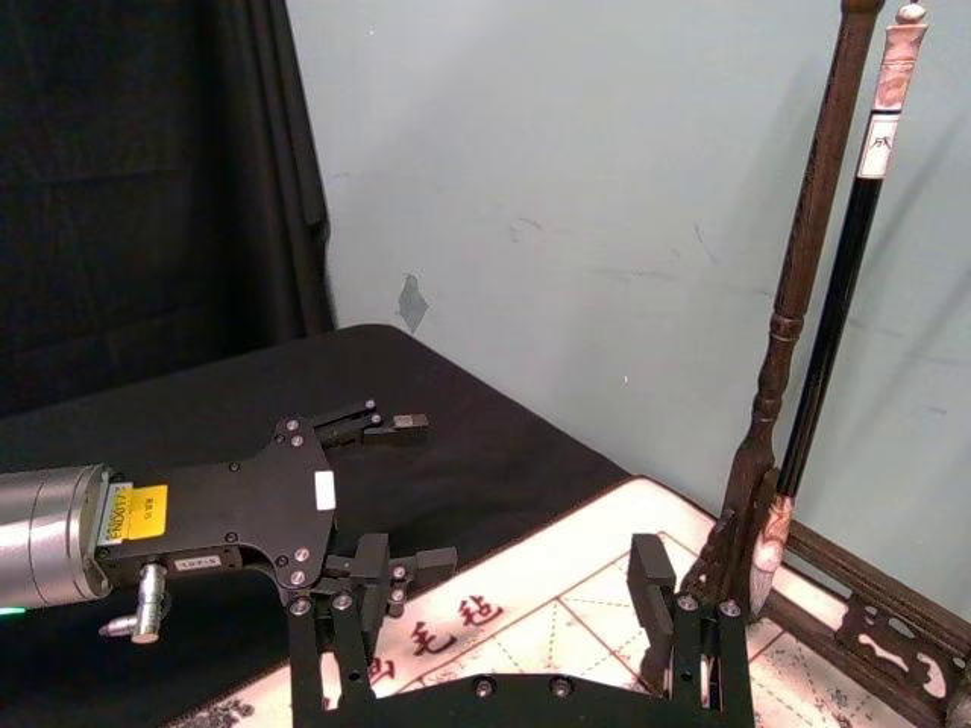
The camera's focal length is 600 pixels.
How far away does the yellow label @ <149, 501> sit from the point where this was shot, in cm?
26.2 centimeters
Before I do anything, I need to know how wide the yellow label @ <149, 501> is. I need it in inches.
0.6 inches
